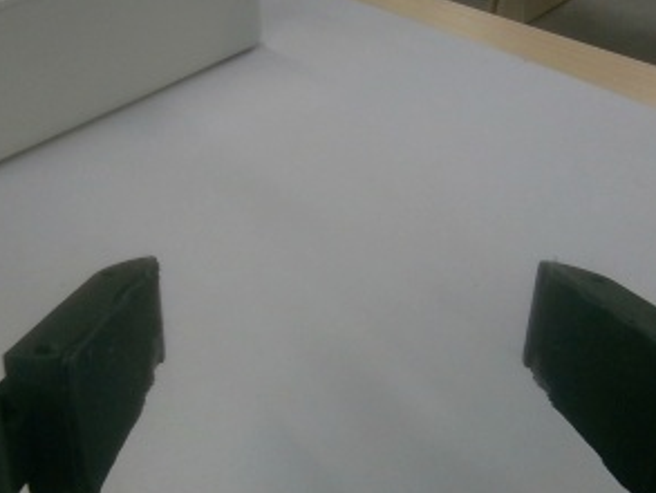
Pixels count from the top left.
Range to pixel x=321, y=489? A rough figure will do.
18 centimetres

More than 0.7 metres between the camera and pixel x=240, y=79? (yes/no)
no

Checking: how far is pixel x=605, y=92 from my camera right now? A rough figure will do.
34 centimetres

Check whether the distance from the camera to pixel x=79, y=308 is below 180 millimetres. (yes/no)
yes

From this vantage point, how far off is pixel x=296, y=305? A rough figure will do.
24 centimetres

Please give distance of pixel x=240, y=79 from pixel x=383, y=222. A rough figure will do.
19 centimetres

